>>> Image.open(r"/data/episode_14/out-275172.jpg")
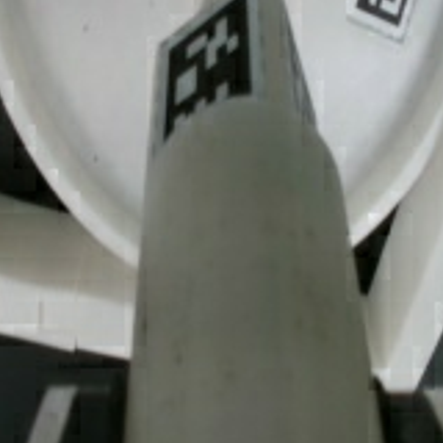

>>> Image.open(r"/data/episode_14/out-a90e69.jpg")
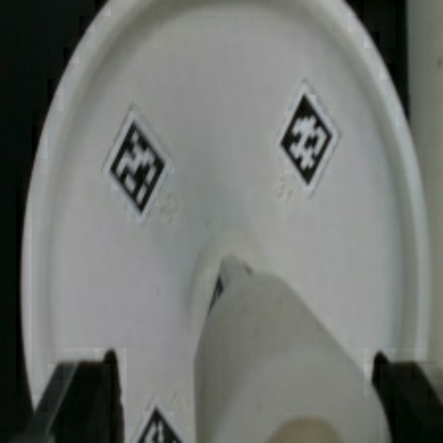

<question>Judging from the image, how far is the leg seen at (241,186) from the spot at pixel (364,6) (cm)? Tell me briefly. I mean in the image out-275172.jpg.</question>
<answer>Roughly 12.1 cm.</answer>
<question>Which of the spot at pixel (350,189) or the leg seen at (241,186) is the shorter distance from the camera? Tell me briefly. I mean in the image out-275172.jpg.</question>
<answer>The nearer one is the leg seen at (241,186).</answer>
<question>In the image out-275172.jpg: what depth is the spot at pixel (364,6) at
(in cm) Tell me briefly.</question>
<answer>Depth: 17.7 cm.</answer>
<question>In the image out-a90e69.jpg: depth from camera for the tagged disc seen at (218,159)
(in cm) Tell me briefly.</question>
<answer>It's roughly 16.2 cm from the lens.</answer>
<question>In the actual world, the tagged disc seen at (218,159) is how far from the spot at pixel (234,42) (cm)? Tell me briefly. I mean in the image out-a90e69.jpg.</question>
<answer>My estimate is 3.4 cm.</answer>
